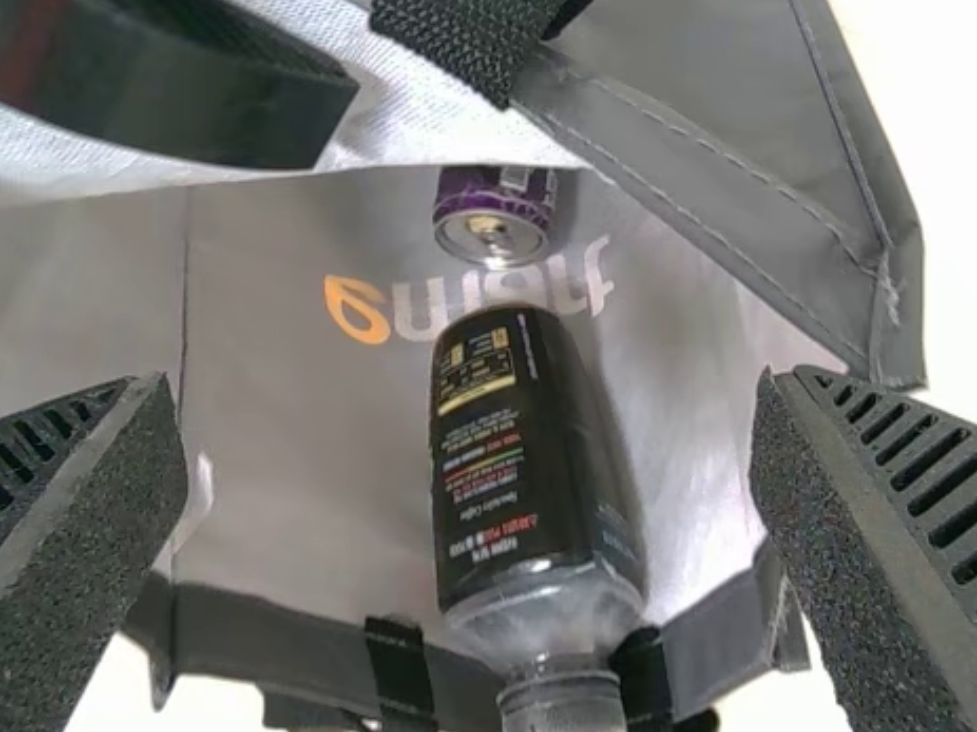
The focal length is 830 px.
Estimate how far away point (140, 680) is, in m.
0.35
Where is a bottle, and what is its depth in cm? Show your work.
Location: (537, 551)
Edges: (436, 538), (630, 525)
Span in pixels = √((630 - 436)² + (538 - 525)²) = 194 px
True span ≈ 6.9 cm
Depth = focal length × true span / span in pixels = 830 × 6.9 / 194 = 29.5 cm
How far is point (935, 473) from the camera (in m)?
0.09
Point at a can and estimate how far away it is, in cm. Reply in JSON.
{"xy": [494, 209], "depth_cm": 34.9}
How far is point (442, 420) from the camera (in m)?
0.32
